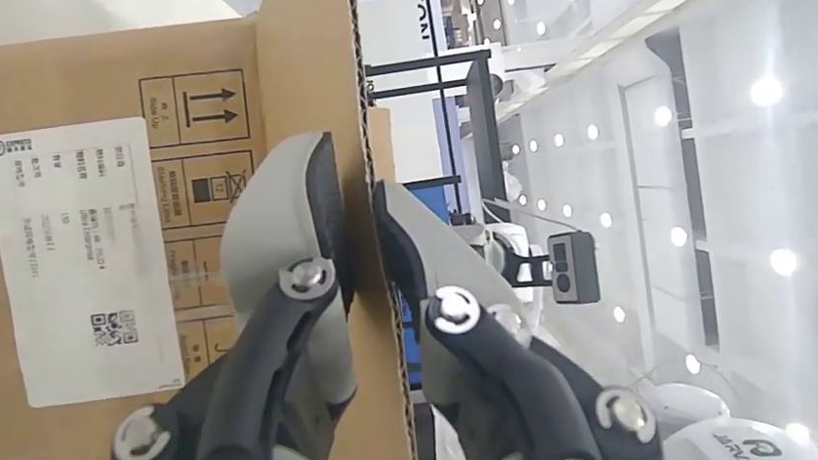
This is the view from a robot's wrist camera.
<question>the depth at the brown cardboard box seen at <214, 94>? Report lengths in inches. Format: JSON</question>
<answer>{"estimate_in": 8.7}</answer>
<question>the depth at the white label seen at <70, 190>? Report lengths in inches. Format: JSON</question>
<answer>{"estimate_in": 8.3}</answer>
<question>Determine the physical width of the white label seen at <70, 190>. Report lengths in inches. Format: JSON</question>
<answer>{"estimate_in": 3.0}</answer>
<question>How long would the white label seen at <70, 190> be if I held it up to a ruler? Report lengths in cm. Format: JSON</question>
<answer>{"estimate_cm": 13.0}</answer>
